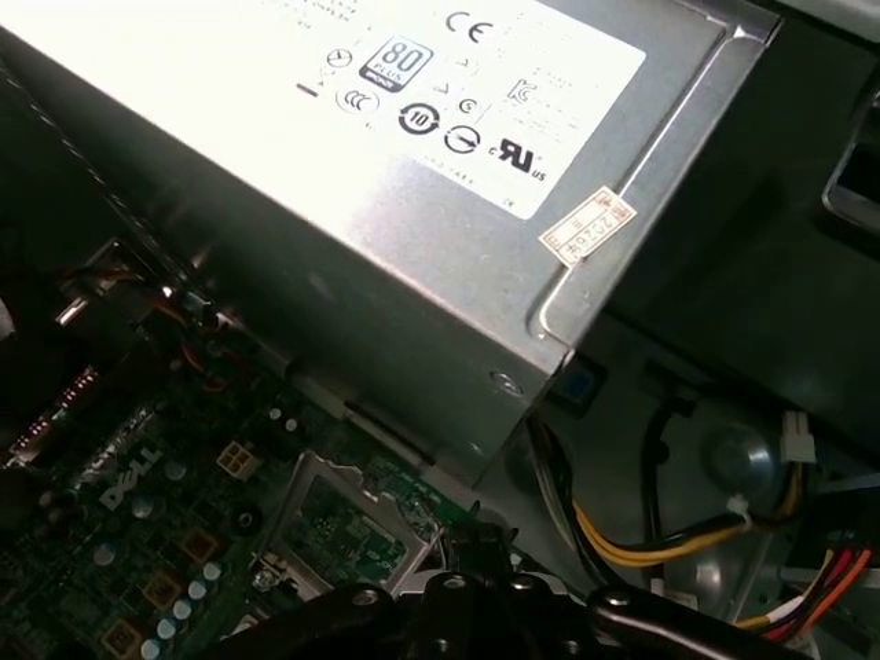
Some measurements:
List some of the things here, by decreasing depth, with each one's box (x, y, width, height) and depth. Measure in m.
1. white plastic connector: [781, 411, 36, 52], 0.209 m
2. green motherboard: [0, 373, 466, 287], 0.201 m
3. white plastic connector: [216, 441, 45, 40], 0.197 m
4. white plastic connector: [726, 494, 28, 35], 0.162 m
5. yellow black cable bundle: [528, 419, 276, 149], 0.154 m

